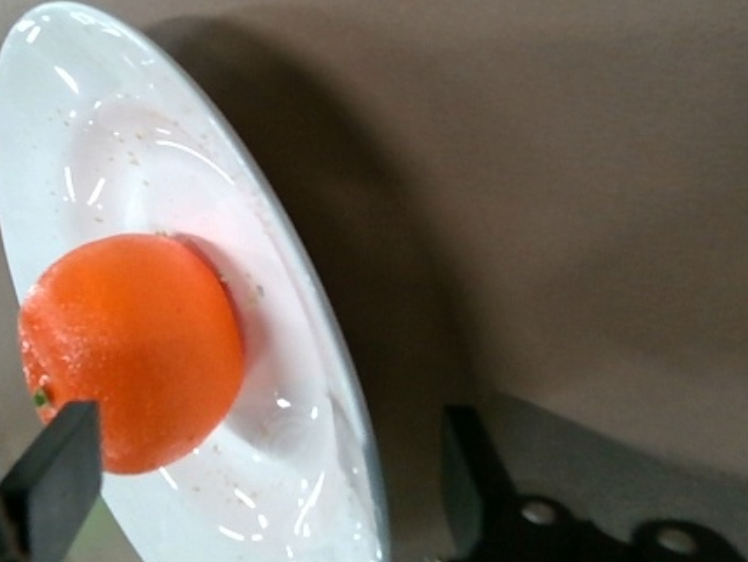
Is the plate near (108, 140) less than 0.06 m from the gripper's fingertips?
no
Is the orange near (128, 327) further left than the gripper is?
yes
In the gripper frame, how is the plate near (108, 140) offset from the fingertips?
left by 0.060 m / up by 0.066 m / forward by 0.073 m
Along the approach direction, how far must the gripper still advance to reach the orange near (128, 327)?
0.027 m
